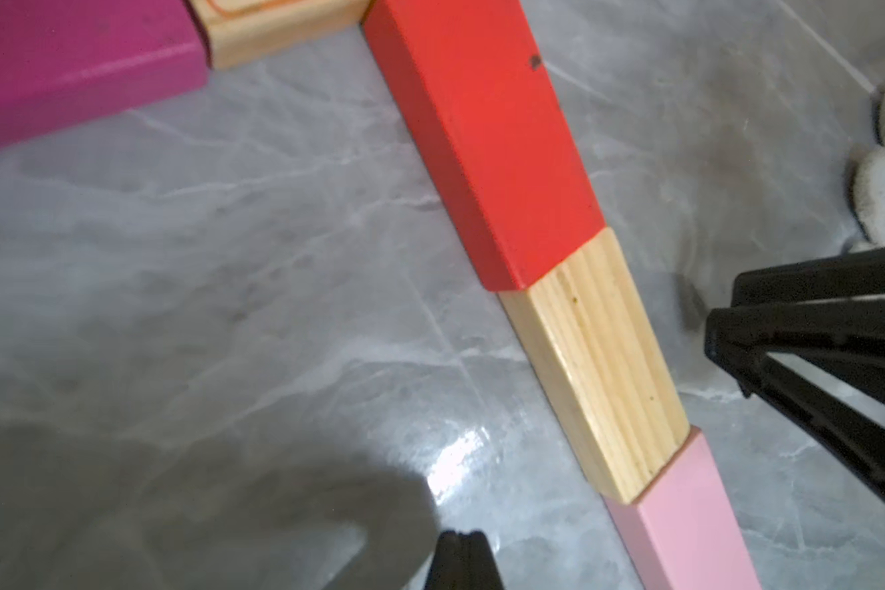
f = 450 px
Width of the plain wood block seen at (580, 322) please. (in centimeters) -> 3.1
Check the length of the plain wood block seen at (580, 322). (in centimeters) -> 5.9
